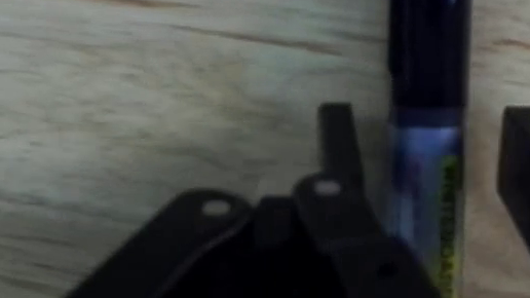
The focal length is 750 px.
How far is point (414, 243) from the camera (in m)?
0.17
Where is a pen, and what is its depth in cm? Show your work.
Pixel: (430, 115)
Edges: (389, 121), (464, 124)
Span in pixels = √((464 - 389)² + (124 - 121)²) = 75 px
Physical span ≈ 1.6 cm
Distance from the camera = focal length × physical span / span in pixels = 750 × 1.6 / 75 = 16.0 cm
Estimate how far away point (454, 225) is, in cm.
16.9
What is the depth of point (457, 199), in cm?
16.8
